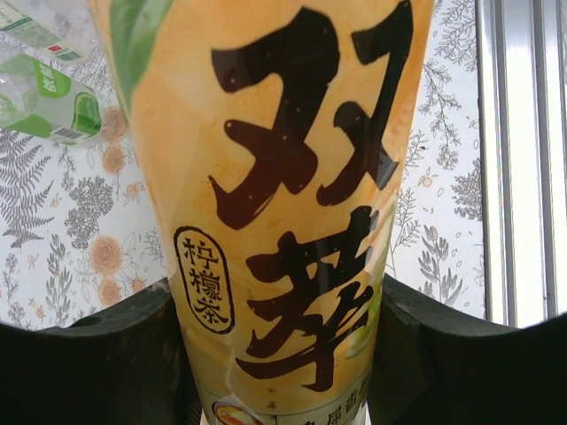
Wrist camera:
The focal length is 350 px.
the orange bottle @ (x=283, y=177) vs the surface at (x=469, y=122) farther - The surface at (x=469, y=122).
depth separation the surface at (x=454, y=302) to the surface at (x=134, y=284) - 73 mm.
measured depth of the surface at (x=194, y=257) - 63 mm.
